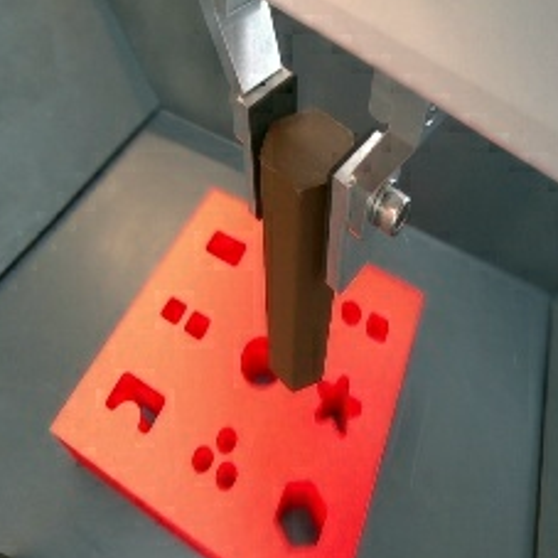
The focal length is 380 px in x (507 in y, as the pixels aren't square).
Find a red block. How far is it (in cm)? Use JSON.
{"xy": [183, 409], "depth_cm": 29.6}
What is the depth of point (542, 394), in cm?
37.3
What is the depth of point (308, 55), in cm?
40.8
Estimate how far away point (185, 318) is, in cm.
33.3
